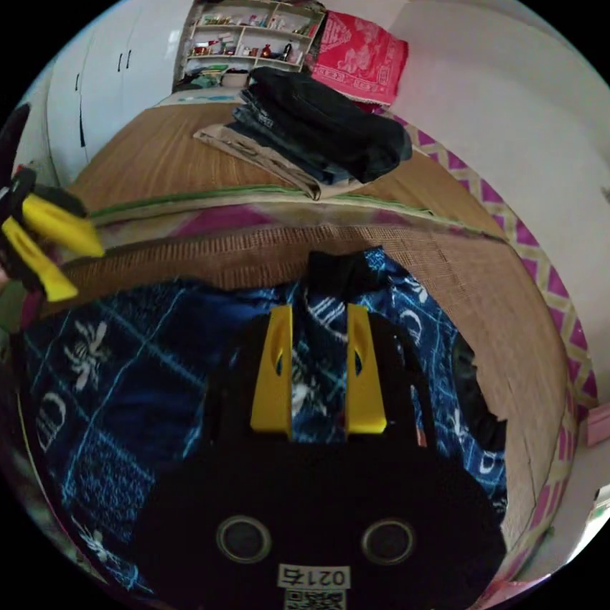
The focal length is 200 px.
3D dist pixel <202, 298> to pixel <478, 173>	2.132m
pixel <311, 224> distance from lens	0.376m
sensor-to-pixel <382, 251> distance	0.361m
pixel <478, 173> behind pixel <443, 212> (depth)	0.460m
pixel <202, 298> observed depth	0.239m
camera depth of pixel <148, 336>	0.203m
